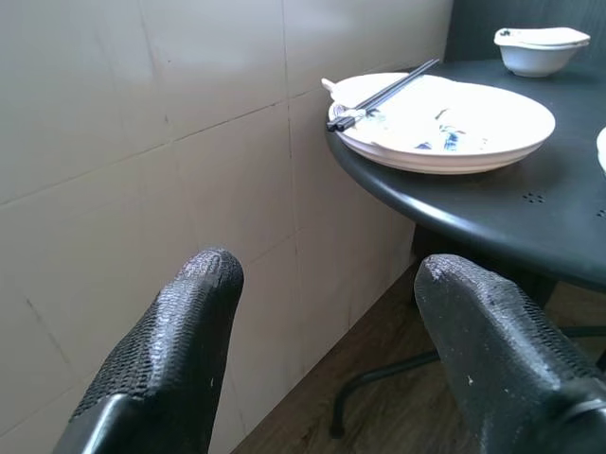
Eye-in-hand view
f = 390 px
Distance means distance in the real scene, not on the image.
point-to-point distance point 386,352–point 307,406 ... 23.4cm
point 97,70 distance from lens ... 32.3cm
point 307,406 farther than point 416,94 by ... 41.4cm
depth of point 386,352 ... 94.0cm
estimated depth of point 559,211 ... 30.4cm
